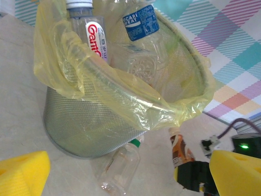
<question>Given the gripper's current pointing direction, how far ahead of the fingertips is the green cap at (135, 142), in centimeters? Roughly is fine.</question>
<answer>~25 centimeters</answer>
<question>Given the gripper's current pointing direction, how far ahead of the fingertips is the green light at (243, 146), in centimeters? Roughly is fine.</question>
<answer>~16 centimeters</answer>
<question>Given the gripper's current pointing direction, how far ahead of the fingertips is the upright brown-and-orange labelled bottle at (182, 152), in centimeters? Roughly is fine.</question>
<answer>~24 centimeters</answer>
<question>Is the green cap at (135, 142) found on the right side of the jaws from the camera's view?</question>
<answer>yes</answer>
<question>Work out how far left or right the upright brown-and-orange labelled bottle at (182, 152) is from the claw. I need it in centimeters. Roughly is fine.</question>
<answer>right: 14 centimeters</answer>
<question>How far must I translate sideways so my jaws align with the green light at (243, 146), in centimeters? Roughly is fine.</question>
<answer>right: 21 centimeters</answer>
